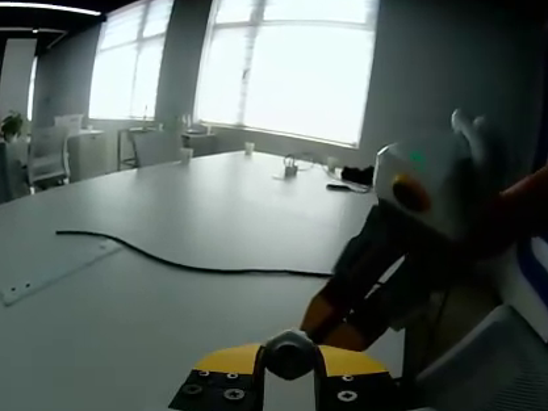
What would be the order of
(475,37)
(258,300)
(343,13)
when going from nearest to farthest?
(258,300), (475,37), (343,13)

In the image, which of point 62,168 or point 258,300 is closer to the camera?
point 258,300

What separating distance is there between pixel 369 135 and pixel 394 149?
7.661 ft

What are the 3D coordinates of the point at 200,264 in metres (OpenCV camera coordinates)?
(-0.144, 0.113, 0.520)

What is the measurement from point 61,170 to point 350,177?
2924 millimetres

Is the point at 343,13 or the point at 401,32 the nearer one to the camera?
the point at 401,32

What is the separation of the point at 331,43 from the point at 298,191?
193.1cm

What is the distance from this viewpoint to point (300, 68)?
2.503 metres

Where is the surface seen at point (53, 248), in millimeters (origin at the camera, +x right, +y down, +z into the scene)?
(-490, 85, 466)

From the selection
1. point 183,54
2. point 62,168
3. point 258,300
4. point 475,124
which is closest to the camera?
point 475,124

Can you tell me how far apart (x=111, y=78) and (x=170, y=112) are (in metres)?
1.765

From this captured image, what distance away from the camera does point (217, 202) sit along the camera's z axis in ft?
2.891

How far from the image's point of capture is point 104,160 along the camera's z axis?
3313 millimetres

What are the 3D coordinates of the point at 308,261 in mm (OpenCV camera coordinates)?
(73, 121, 587)

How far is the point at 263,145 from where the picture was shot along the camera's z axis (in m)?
2.798

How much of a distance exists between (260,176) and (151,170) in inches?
20.58

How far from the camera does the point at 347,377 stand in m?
0.077

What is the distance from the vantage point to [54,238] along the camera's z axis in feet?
1.660

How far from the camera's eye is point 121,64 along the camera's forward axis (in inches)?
142.45

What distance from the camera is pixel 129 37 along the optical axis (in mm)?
3468

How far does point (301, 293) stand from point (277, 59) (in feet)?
8.798

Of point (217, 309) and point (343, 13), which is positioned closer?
point (217, 309)

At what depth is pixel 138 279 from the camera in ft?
1.444
